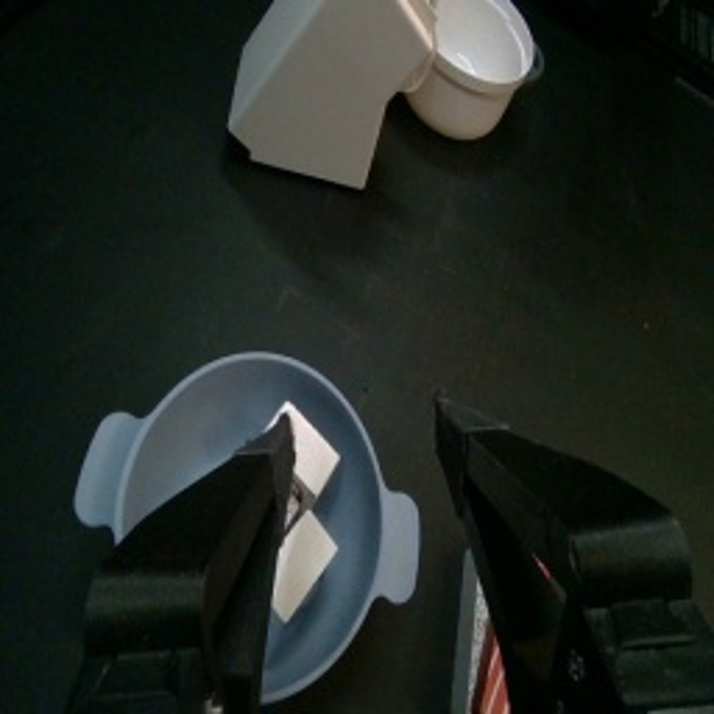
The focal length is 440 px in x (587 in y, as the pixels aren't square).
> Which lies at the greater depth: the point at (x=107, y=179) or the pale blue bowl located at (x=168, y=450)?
The point at (x=107, y=179).
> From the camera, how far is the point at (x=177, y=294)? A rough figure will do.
Roughly 28 cm.
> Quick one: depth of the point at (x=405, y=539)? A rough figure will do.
Roughly 21 cm.
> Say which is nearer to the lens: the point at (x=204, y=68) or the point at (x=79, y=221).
The point at (x=79, y=221).
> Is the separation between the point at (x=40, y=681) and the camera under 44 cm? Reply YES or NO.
YES.
